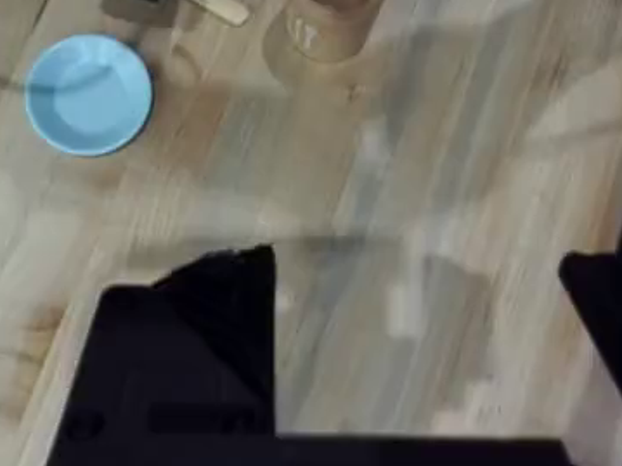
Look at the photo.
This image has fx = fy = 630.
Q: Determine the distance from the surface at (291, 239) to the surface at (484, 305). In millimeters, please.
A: 130
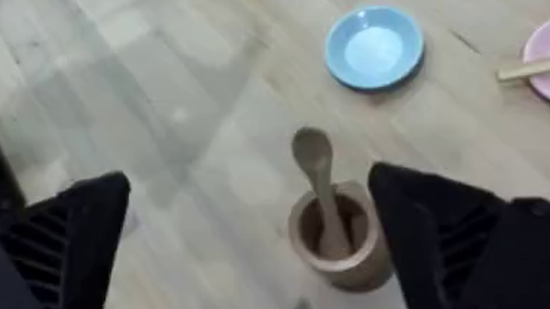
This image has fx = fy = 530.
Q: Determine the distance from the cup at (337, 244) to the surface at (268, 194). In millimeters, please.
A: 78
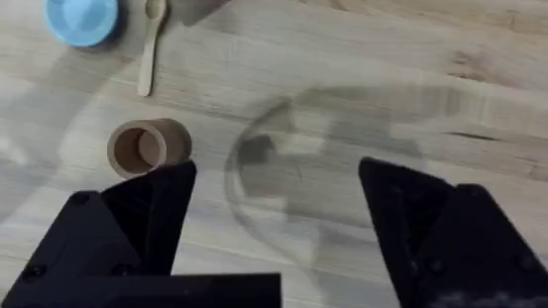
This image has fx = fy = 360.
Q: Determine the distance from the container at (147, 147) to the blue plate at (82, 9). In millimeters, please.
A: 163
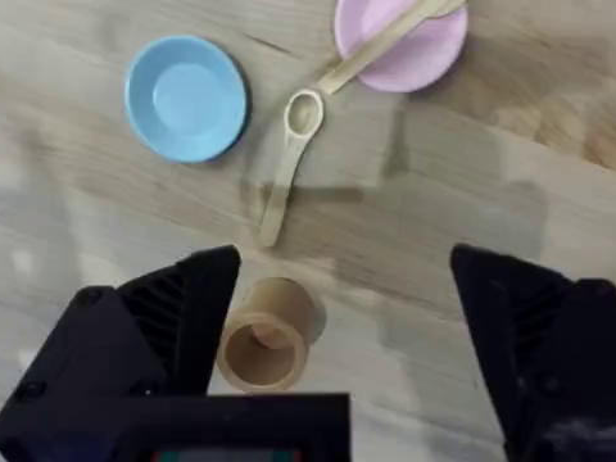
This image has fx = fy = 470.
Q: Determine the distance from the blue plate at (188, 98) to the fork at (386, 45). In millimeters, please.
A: 132
